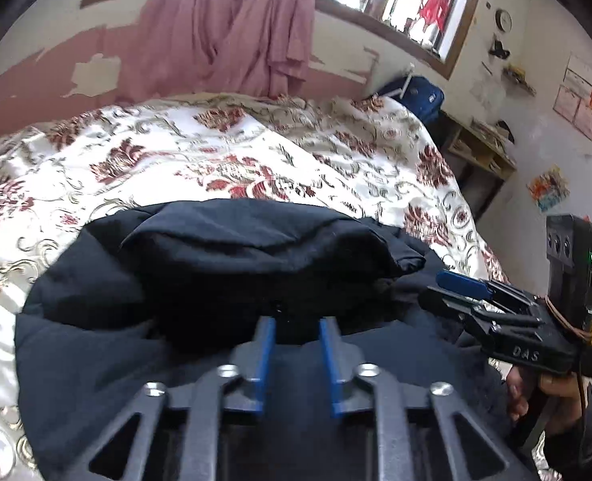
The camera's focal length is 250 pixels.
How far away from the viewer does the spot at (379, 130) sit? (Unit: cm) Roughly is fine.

79 centimeters

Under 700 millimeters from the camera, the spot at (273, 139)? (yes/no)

yes

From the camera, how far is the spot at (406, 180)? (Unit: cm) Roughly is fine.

69 centimeters

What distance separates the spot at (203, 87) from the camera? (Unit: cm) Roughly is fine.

72 centimeters

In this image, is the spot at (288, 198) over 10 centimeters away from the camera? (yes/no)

yes

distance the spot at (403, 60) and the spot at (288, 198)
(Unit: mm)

1176 millimeters

